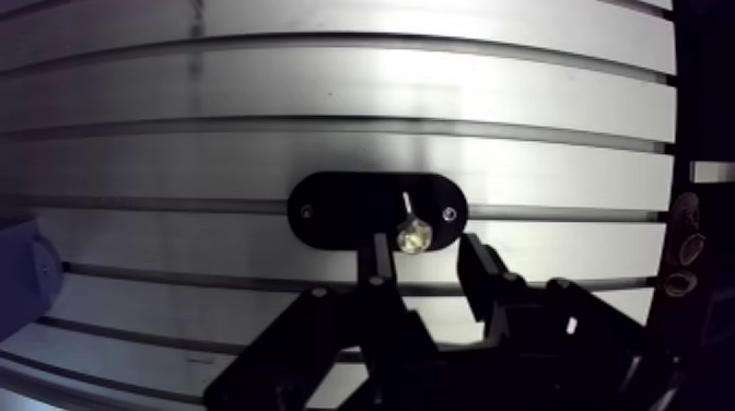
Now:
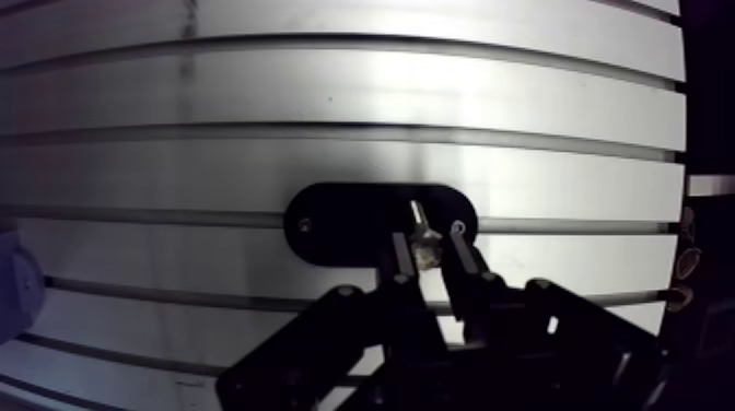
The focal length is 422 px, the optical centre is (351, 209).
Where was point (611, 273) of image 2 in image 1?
[601, 260]
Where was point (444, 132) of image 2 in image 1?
[442, 125]
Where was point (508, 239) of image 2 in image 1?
[499, 226]
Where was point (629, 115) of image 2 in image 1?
[620, 108]
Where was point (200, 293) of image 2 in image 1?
[211, 275]
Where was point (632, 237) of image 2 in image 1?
[622, 225]
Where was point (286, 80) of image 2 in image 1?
[289, 76]
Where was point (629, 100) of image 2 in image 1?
[620, 93]
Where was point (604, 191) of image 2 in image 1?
[594, 181]
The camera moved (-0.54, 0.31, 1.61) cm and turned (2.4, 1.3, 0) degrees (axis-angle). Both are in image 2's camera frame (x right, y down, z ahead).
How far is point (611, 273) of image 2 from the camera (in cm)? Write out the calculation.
In image 1: (601, 260)
Lens distortion: too large to triangulate
Estimated depth ≈ 23.7 cm
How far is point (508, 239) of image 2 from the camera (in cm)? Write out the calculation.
In image 1: (499, 226)
Lens distortion: too large to triangulate
Estimated depth ≈ 23.3 cm
